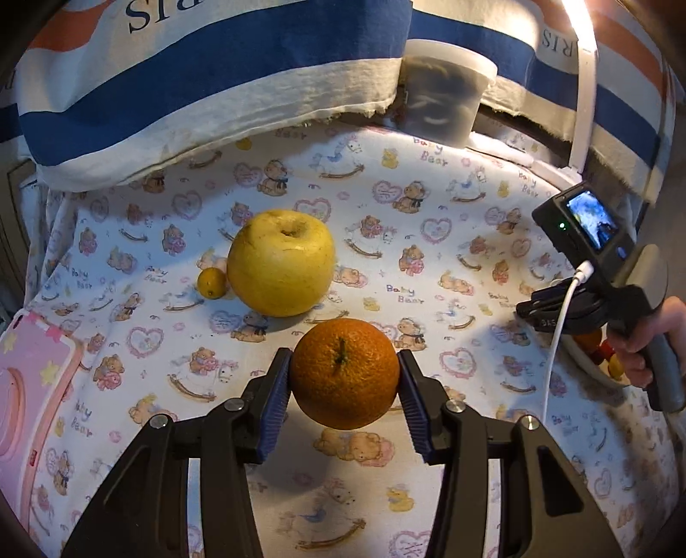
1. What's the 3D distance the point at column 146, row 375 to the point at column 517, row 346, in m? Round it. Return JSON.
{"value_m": 0.33}
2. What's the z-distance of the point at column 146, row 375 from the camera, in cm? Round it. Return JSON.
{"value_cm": 15}
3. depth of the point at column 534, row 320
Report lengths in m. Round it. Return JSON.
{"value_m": 0.19}
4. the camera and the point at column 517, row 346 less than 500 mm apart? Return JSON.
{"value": true}
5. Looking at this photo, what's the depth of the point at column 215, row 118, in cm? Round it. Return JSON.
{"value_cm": 15}
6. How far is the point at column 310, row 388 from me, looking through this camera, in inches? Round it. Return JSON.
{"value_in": 4}
